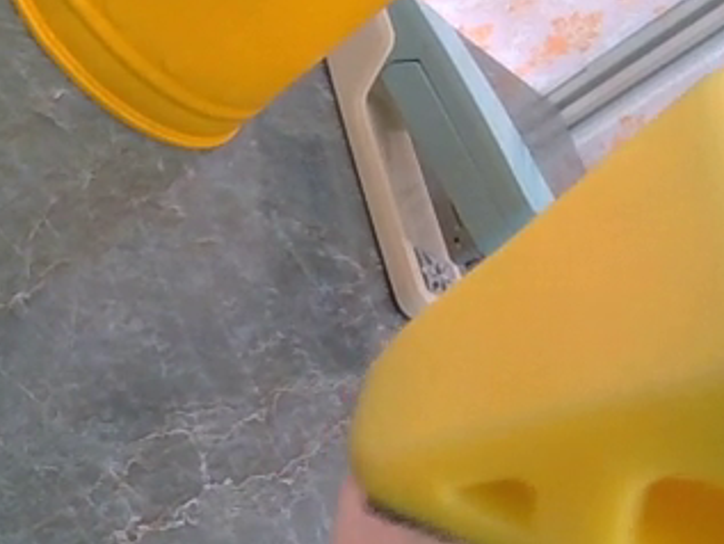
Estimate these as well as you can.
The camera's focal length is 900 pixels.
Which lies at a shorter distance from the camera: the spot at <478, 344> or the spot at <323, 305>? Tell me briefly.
The nearer one is the spot at <478, 344>.

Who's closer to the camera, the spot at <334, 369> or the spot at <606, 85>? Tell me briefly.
The spot at <334, 369>, I think.

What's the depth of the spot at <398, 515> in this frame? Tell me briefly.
Somewhere near 67 mm.

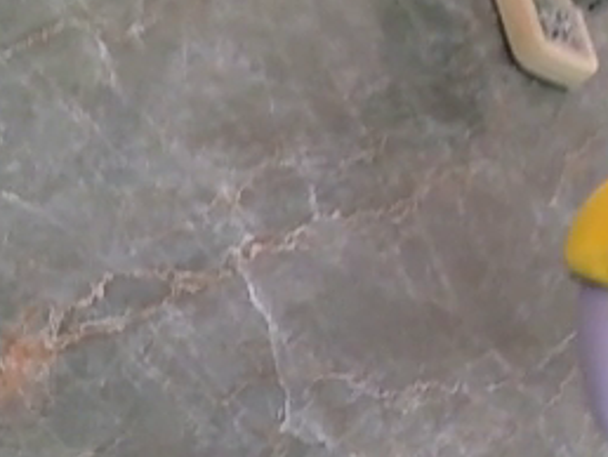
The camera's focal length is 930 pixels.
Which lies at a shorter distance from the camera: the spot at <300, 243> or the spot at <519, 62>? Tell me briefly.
The nearer one is the spot at <300, 243>.

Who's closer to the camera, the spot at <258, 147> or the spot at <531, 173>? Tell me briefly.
The spot at <258, 147>, I think.

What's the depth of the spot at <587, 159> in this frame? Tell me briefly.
Somewhere near 352 mm.

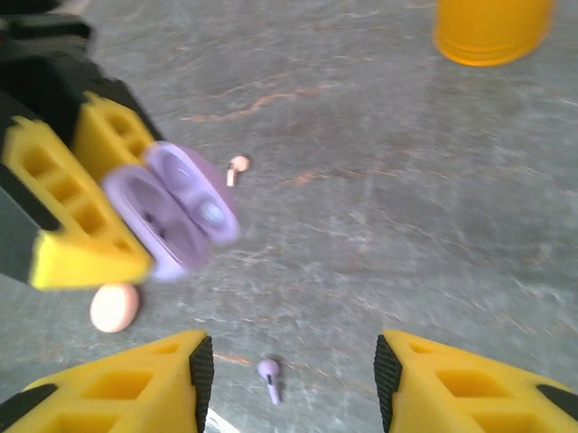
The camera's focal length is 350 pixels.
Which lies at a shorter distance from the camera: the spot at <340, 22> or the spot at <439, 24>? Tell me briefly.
The nearer one is the spot at <439, 24>.

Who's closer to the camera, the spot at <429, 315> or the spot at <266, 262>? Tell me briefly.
The spot at <429, 315>, I think.

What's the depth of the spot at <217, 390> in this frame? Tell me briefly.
Somewhere near 288 mm.

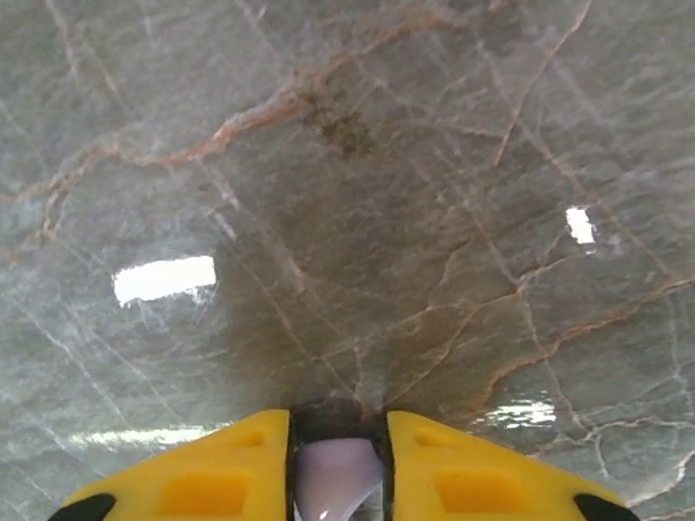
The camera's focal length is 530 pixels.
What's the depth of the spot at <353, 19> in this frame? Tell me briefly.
Somewhere near 61 mm.

